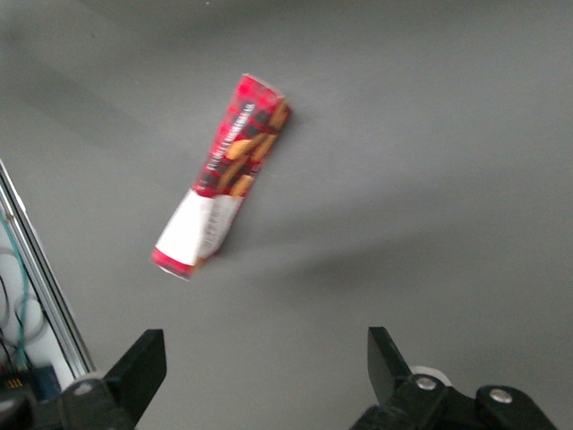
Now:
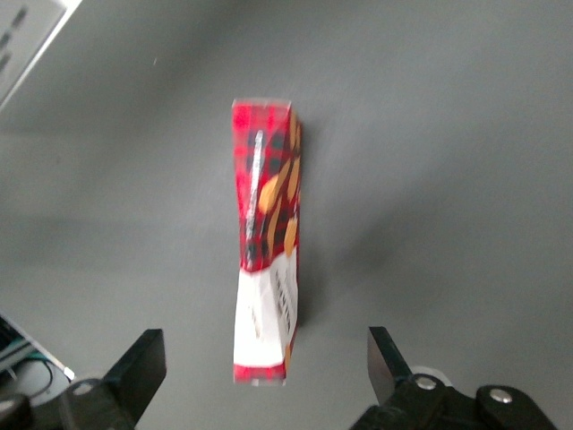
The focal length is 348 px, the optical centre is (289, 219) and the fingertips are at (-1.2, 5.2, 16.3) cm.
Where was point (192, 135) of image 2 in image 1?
[208, 74]
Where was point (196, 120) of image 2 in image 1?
[217, 64]
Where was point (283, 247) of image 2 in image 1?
[230, 190]
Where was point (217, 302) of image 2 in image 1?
[165, 206]
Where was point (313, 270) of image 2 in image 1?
[247, 220]
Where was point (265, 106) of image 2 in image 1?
[265, 87]
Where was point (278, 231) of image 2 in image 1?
[233, 178]
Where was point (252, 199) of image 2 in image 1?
[224, 146]
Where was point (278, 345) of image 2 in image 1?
[193, 252]
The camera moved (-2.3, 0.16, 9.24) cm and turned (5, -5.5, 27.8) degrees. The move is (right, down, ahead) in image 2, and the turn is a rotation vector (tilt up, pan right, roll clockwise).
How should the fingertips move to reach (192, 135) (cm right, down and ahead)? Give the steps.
In image 1: (208, 74)
Lens distortion: small
With the camera's turn undone = (208, 74) rotated by (-5, 5.5, -27.8) degrees = (195, 154)
Shift in y = 154 - 135 = 19 px
Pixels from centre = 154 - 219 = -65 px
Depth = (focal length * move down - pixels from centre * move ahead) / shift = (348 * 0.16 - (-65) * 9.24) / 19 = (55.68 - (-600.6)) / 19 = 656.28 / 19 = 34.5 cm
Right of the camera = (x - centre x) * depth / focal length = (192 - 289) * 34.5 / 348 = -9.6 cm
Down from the camera = (y - centre y) * depth / focal length = (135 - 219) * 34.5 / 348 = -8.3 cm
Offset = (right, down, depth) - fingertips = (-9.6, -8.3, 34.5) - (-1.2, 5.2, 16.3) = (-8.4, -13.5, 18.2) cm
Between the fingers? no
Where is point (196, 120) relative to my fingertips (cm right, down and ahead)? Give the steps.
In image 1: (217, 64)
Lens distortion: small
With the camera's turn undone = (217, 64) rotated by (-5, 5.5, -27.8) degrees = (198, 142)
Shift in y = 142 - 120 = 22 px
Pixels from centre = 142 - 219 = -77 px
Depth = (focal length * move down - pixels from centre * move ahead) / shift = (348 * 0.16 - (-77) * 9.24) / 22 = (55.68 - (-711.48)) / 22 = 767.16 / 22 = 34.9 cm
Right of the camera = (x - centre x) * depth / focal length = (196 - 289) * 34.9 / 348 = -9.3 cm
Down from the camera = (y - centre y) * depth / focal length = (120 - 219) * 34.9 / 348 = -9.9 cm
Offset = (right, down, depth) - fingertips = (-9.3, -9.9, 34.9) - (-1.2, 5.2, 16.3) = (-8.1, -15.1, 18.6) cm
Between the fingers? no
